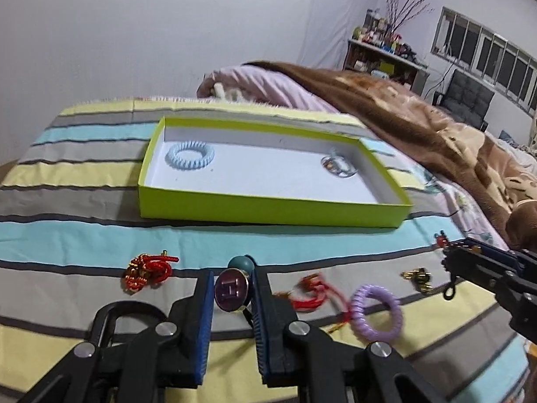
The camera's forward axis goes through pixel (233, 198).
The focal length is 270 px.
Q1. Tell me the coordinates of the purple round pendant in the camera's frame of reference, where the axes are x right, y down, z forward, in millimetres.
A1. (1, 34, 108)

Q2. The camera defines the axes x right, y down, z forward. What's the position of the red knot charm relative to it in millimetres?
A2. (-57, 45, 177)

